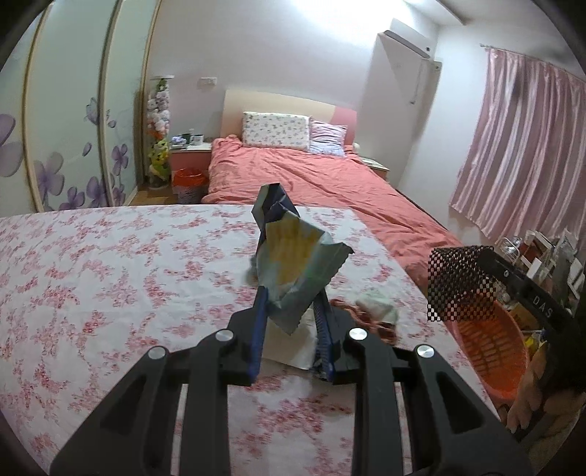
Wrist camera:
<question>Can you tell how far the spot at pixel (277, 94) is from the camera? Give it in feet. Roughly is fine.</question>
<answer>approximately 6 ft</answer>
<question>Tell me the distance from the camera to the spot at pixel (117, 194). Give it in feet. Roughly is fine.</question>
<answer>approximately 5 ft</answer>
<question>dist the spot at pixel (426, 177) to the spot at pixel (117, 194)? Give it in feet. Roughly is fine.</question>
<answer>approximately 12 ft</answer>
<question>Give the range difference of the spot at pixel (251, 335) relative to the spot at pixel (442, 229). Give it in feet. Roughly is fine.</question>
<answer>approximately -4 ft</answer>
